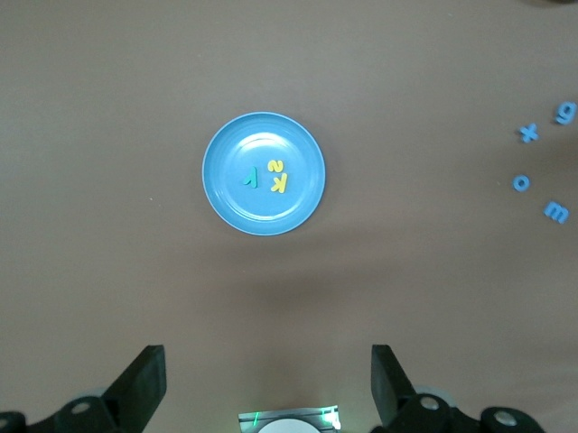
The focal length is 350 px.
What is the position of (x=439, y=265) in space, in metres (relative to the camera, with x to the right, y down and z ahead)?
(0.260, 0.080, 0.614)

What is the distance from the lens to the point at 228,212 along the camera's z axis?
584mm

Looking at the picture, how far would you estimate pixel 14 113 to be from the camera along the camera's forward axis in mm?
573

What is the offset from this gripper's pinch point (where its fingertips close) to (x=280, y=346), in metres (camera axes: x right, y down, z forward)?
(-0.011, 0.173, 0.485)

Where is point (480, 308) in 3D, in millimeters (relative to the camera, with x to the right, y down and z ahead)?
(342, 160, 629)

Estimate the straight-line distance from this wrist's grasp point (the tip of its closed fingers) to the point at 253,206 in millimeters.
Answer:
437

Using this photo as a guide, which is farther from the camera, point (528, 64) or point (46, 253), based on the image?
point (46, 253)

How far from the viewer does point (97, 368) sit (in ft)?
2.187

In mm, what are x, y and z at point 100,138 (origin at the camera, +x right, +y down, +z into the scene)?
(-319, -137, 579)

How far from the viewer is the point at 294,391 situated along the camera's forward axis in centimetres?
66.8

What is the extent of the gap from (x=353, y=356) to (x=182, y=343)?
0.320 m

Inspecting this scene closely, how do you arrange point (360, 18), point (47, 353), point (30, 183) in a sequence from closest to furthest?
point (360, 18)
point (30, 183)
point (47, 353)

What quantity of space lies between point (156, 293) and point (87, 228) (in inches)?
6.54

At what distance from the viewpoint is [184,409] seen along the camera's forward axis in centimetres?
68.2

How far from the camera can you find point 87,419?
98mm

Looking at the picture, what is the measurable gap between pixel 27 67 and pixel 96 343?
19.38 inches

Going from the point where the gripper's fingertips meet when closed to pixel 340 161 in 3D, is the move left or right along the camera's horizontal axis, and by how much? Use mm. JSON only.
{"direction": "right", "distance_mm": 90}

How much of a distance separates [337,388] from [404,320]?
18.4 cm

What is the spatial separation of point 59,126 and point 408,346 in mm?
722

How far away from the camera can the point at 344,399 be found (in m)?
0.670

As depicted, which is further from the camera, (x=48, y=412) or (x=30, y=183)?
(x=48, y=412)

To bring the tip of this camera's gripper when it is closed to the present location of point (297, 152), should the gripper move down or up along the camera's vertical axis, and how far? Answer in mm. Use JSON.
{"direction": "up", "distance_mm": 174}

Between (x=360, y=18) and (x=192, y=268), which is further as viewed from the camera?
(x=192, y=268)

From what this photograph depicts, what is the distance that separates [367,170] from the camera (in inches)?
22.91

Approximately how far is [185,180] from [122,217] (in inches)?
5.19

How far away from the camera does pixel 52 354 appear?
662 millimetres

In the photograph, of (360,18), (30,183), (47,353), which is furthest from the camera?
(47,353)
